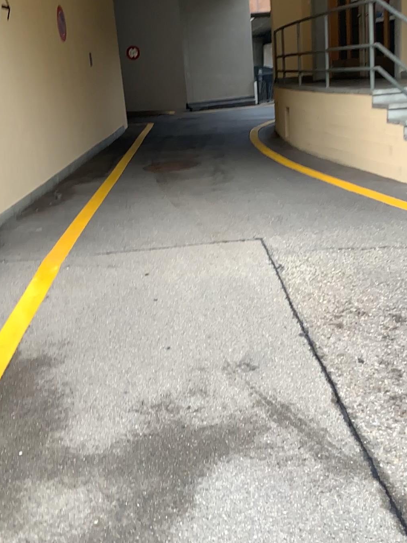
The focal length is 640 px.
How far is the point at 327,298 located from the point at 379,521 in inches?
72.7

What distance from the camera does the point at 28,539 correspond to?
2266mm

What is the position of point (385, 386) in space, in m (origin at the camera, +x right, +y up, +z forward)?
(0.82, -0.51, 2.91)

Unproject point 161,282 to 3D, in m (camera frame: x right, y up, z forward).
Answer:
(-0.28, -0.08, 4.35)

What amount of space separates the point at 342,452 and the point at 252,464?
0.35 metres

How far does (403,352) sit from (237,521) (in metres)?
1.37

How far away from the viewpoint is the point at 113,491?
2448mm

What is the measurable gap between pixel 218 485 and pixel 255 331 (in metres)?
1.27

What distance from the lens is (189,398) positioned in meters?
3.01

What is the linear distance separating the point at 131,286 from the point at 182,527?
2.29 meters

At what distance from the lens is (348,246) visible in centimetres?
466

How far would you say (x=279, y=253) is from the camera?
4.67 meters

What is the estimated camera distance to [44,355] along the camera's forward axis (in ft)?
11.6

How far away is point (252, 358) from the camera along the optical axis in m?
3.30

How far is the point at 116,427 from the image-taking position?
283 cm

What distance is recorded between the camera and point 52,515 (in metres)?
2.36

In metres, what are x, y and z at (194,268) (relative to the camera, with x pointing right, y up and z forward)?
(-0.06, 0.03, 4.55)
